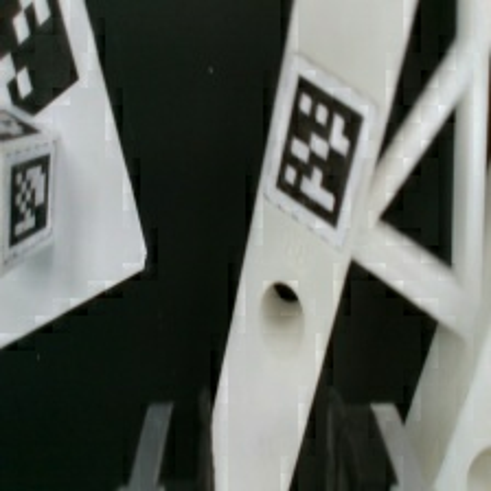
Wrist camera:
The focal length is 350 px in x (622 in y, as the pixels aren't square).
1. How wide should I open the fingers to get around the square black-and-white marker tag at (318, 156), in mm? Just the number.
26
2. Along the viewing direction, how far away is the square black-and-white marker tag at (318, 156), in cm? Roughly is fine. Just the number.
10
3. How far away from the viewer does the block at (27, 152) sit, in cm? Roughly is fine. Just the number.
14
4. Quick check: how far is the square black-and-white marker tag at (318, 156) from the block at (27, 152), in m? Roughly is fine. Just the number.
0.12
